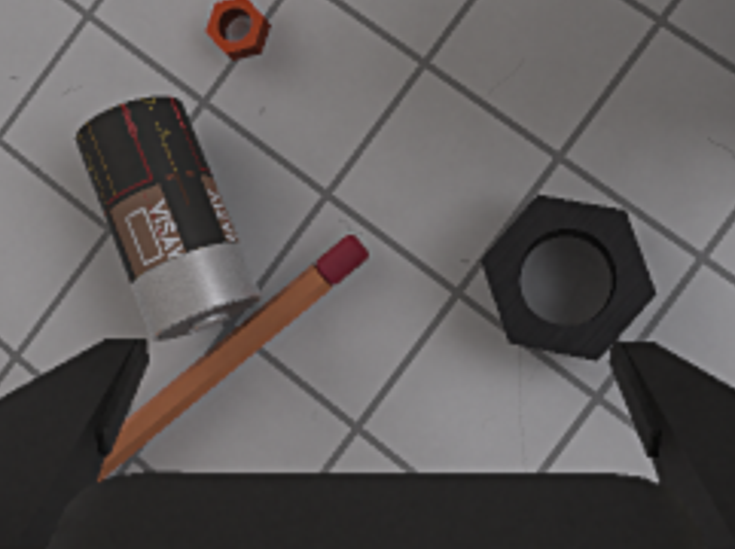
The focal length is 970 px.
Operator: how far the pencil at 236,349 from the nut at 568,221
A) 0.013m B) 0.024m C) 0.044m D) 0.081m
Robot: D
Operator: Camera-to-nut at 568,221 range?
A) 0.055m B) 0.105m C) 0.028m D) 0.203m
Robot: D
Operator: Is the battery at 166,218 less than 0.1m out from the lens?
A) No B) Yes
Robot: A
